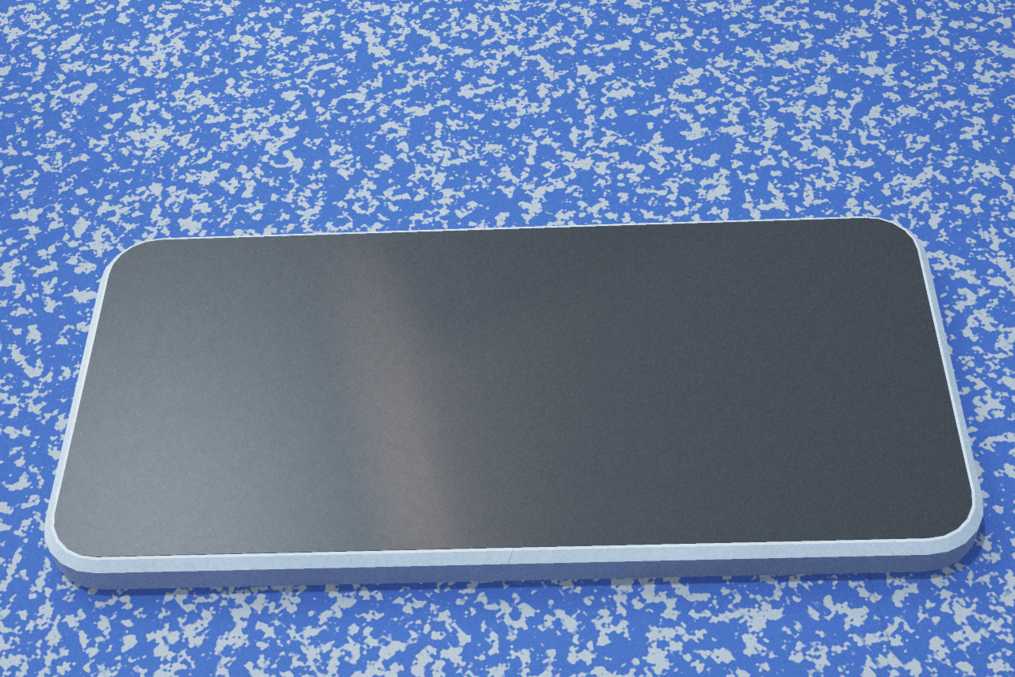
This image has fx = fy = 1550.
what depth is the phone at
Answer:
Approximately 10.2 inches.
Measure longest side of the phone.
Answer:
Approximately 5.9 inches.
